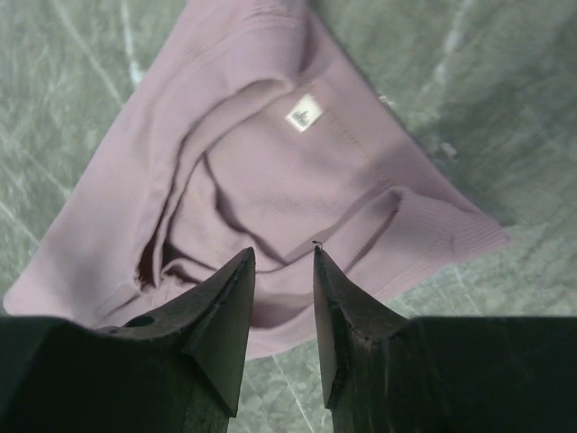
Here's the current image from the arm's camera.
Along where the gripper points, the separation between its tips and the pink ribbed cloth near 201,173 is 3.2in.
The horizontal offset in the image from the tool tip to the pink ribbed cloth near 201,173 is 2.2in to the left.
